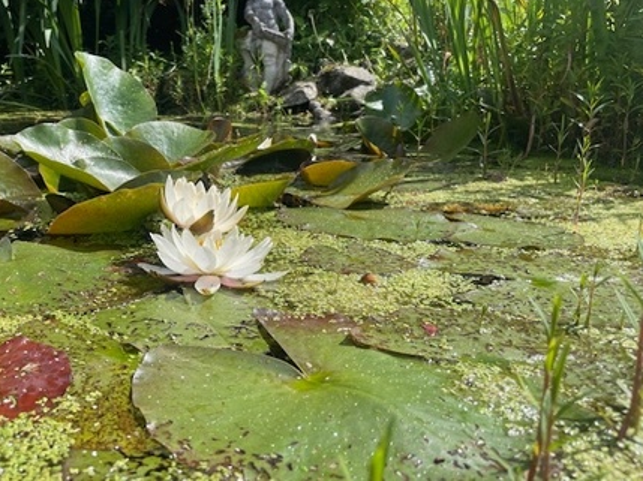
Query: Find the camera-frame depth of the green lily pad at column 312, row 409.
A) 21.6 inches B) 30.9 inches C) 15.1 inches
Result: B
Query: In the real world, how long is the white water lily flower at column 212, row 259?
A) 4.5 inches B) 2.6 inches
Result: A
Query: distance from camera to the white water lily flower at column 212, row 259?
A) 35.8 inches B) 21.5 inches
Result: A
